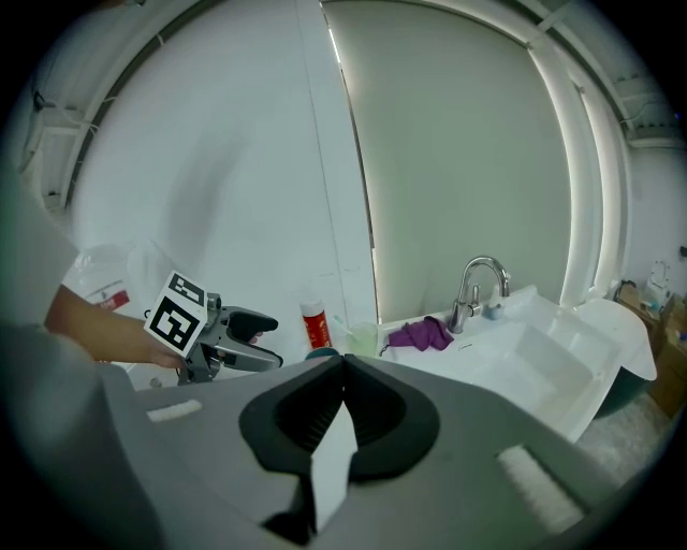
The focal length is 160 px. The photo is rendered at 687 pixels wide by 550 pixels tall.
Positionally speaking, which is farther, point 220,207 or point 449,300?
point 449,300

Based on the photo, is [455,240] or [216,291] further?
[455,240]

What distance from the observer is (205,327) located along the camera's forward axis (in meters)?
0.17

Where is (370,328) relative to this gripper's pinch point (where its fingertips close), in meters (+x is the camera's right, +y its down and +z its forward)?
(0.085, 0.097, 0.332)

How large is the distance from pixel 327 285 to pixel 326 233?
0.15 meters

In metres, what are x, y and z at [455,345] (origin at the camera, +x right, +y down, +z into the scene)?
(0.337, 0.212, 0.407)

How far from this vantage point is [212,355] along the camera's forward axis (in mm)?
166

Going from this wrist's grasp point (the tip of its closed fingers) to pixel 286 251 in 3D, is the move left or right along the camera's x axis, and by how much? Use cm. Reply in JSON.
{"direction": "left", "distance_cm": 15.5}

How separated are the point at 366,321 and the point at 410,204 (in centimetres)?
43.6

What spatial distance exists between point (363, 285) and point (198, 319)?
1.284 feet

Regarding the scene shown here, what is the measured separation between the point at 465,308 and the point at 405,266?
10.18 inches

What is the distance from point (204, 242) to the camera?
17.31 inches

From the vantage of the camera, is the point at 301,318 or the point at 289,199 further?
the point at 301,318

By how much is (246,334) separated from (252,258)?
262mm

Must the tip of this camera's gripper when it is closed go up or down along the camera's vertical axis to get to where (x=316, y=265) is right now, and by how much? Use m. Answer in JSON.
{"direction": "up", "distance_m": 0.078}

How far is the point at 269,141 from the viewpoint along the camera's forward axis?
0.35 m

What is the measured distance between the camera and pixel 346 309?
49.1 cm

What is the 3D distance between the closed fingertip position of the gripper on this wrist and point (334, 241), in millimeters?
356

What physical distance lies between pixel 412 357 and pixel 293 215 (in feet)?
1.68

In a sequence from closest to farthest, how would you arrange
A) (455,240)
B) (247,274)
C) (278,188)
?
(278,188) < (247,274) < (455,240)

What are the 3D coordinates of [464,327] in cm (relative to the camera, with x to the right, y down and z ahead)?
(39.9, 17.3, 44.8)

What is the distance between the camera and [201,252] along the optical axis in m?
0.45

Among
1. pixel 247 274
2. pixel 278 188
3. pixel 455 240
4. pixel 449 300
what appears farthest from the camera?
pixel 449 300

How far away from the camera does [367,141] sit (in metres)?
0.47

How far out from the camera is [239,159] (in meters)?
0.36

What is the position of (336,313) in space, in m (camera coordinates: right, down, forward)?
(-0.020, 0.120, 0.495)

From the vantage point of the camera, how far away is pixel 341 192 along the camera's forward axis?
394 millimetres
